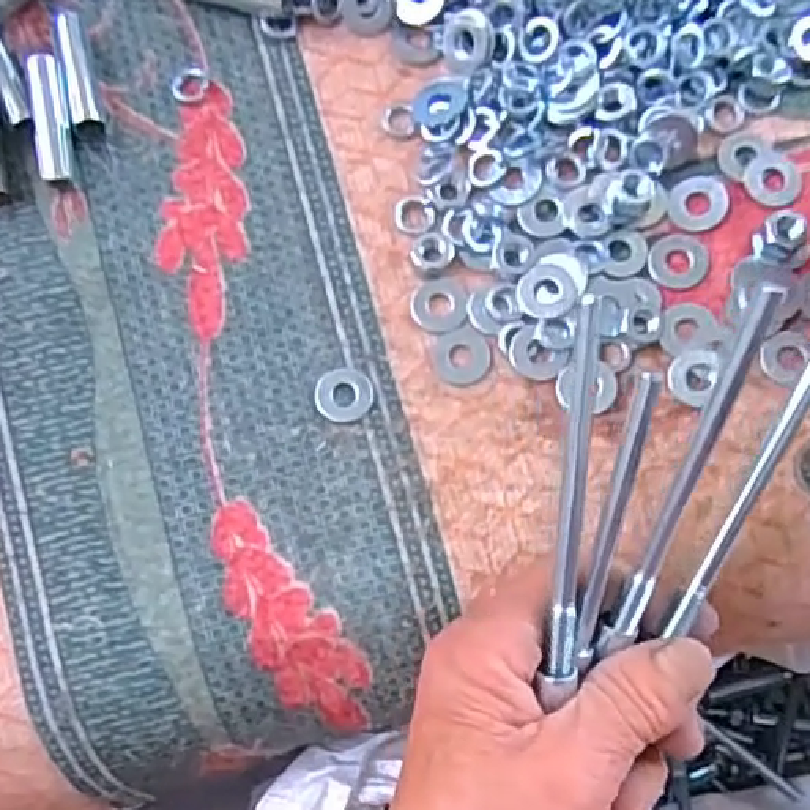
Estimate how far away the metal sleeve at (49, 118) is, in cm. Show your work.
Edge pixels: (41, 53), (58, 184)
Real size ≈ 4.5 cm
Size in the image = √((58 − 41)² + (184 − 53)²) = 132 px
Focal length ≈ 900 px
Distance = focal length × real size / size in the image = 900 × 4.5 / 132 = 30.7 cm
